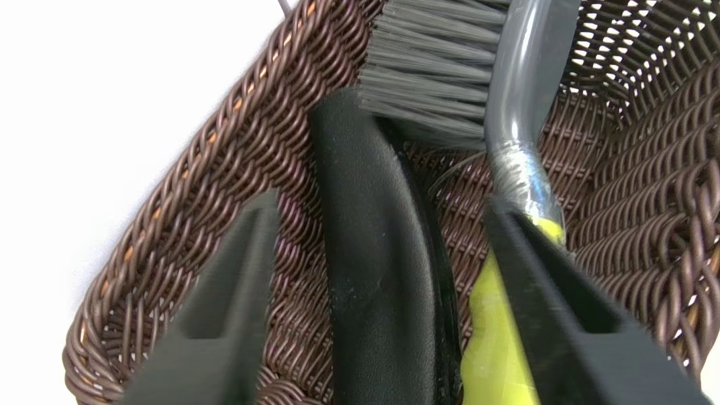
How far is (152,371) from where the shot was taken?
0.247 ft

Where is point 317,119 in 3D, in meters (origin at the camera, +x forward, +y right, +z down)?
(0.238, -0.023, -0.045)

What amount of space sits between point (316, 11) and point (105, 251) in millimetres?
151

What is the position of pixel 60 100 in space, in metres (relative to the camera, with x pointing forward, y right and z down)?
(0.153, -0.108, -0.037)

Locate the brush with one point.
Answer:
(437, 50)

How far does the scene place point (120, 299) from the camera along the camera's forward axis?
197 mm

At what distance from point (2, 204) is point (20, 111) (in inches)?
1.35

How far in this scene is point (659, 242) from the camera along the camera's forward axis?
0.16 m

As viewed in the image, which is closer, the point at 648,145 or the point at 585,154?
the point at 648,145

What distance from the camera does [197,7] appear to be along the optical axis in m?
0.18

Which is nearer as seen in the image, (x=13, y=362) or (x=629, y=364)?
(x=629, y=364)

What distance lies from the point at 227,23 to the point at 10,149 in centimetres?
9.9

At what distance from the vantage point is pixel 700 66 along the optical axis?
20.5cm

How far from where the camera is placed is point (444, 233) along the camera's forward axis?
10.50 inches

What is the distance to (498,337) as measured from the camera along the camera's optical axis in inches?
5.42

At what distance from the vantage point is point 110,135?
0.17m

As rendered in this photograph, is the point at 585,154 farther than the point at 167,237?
Yes

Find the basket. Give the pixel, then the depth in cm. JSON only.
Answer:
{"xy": [223, 171], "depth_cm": 21.2}

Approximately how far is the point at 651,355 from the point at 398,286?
4.92 inches

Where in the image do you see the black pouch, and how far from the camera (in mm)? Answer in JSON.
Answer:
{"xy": [376, 278], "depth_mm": 206}
